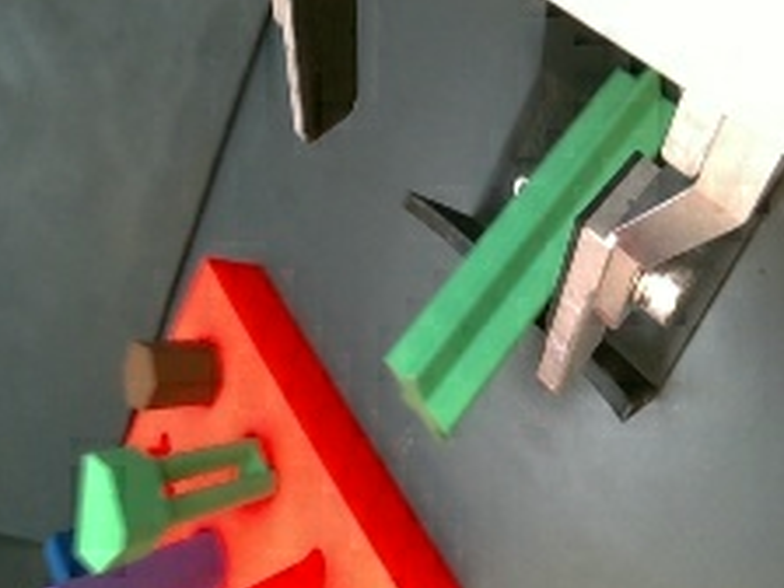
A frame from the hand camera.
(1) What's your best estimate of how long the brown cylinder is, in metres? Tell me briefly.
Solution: Approximately 0.056 m.
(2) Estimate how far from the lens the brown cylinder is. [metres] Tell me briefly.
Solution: About 0.321 m.
